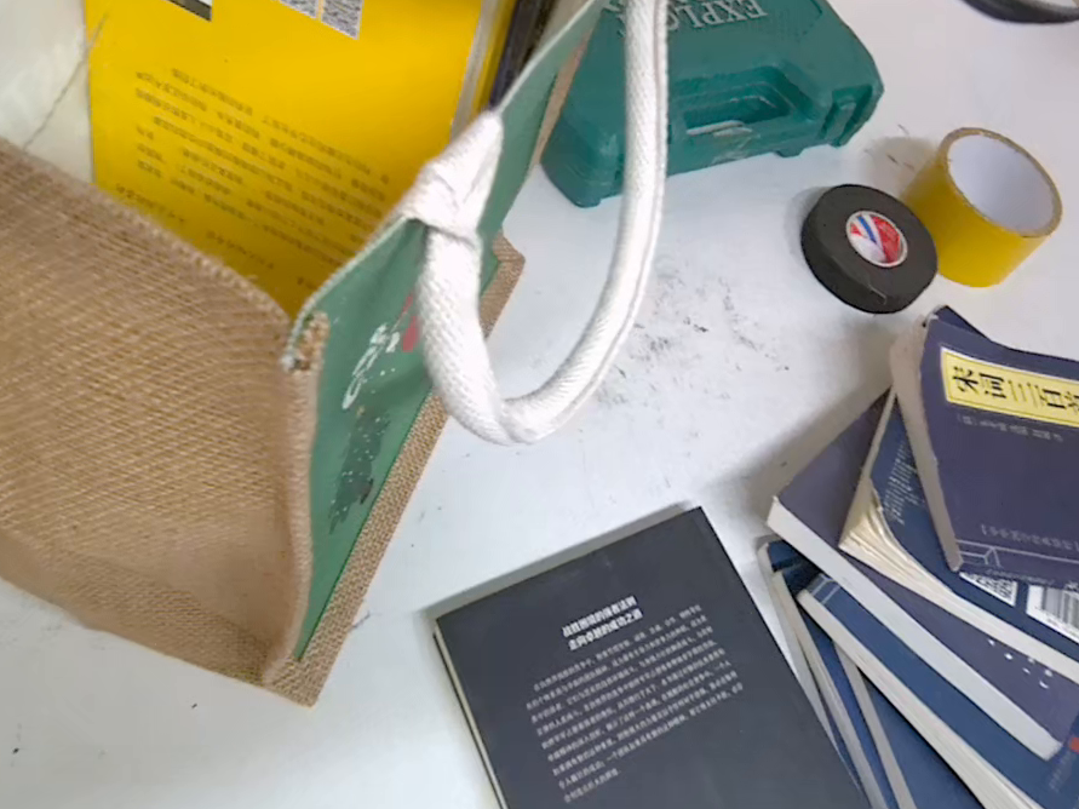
1. Give your best guess for how wide the black tape roll is. Answer in cm.
8.4 centimeters
2. In this picture, how far from the camera is the black tape roll in cm?
51.3 centimeters
3. depth of the canvas bag
Answer in cm.
18.1 centimeters
